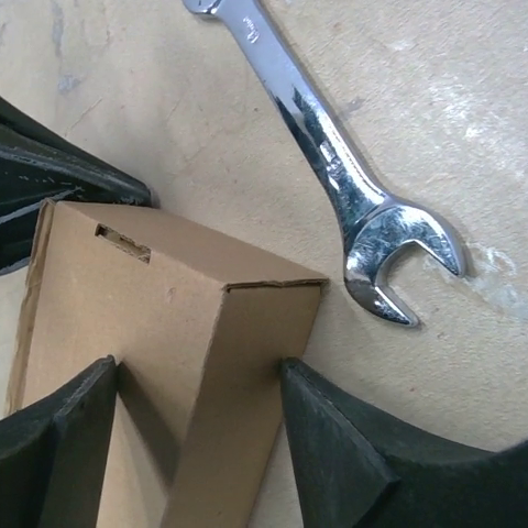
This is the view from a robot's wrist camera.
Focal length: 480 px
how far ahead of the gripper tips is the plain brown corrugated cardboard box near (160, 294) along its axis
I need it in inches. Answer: 0.2 inches.
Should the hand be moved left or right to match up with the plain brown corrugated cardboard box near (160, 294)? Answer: Left.
